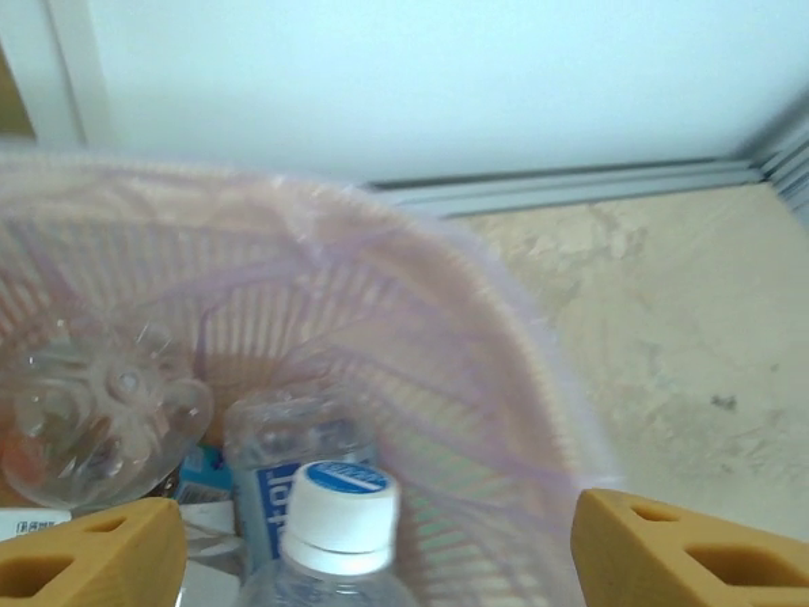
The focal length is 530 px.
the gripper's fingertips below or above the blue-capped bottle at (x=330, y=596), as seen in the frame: Above.
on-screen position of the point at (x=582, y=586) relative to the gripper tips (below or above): Below.
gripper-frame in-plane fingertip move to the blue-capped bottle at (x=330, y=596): Left: 1.1 centimetres; down: 5.5 centimetres.
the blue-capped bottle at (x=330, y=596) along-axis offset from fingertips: 2.5 centimetres.
